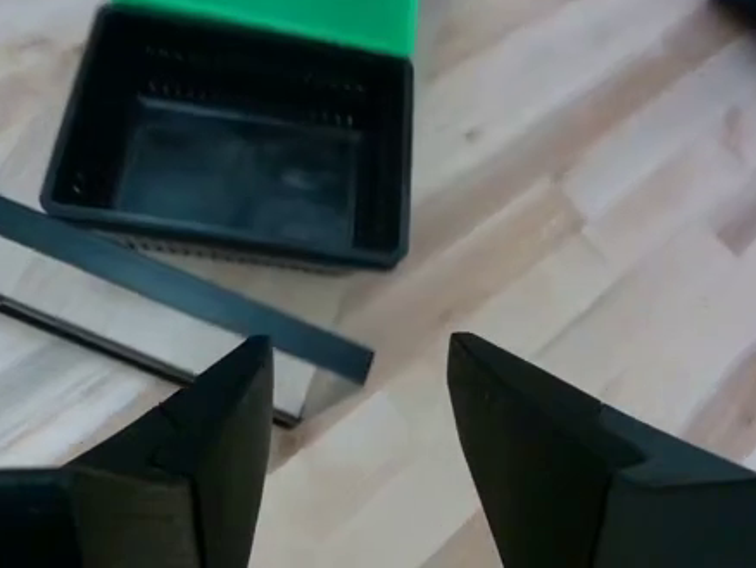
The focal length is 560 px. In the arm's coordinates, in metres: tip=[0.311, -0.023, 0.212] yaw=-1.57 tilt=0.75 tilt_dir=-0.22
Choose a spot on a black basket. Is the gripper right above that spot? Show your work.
Black basket: pixel (232, 147)
Spot straight below the gripper: (248, 442)
Error right in the image ≈ -0.021 m
Error up in the image ≈ 0.154 m
Image right, in the arm's axes = (cos(yaw), sin(yaw)) = (cos(-1.57), sin(-1.57)) = (0.001, -1.000)
Image up, in the arm's axes = (-sin(yaw), cos(yaw)) = (1.000, 0.001)
Move = error right × image right + error up × image up = -0.021 × (0.001, -1.000) + 0.154 × (1.000, 0.001) = (0.154, 0.021) m
Target = tip + move = (0.311, -0.023) + (0.154, 0.021) = (0.465, -0.002) m
Distance to move = √(0.154² + 0.021²) = 0.155 m
Lined up (within 0.02 m)? 0.155 ≥ 0.02, so no
